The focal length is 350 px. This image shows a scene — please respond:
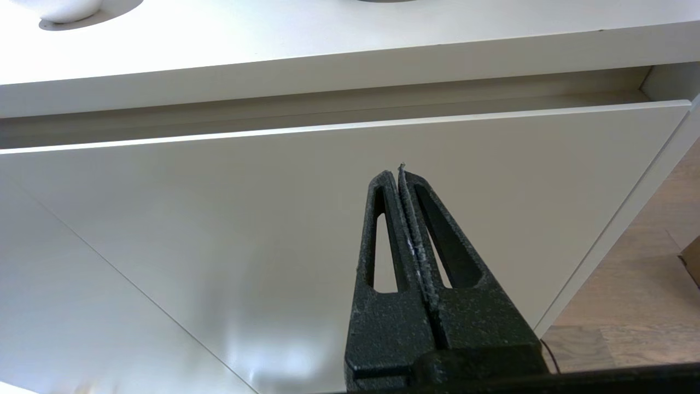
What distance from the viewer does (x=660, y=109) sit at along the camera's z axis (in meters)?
0.218
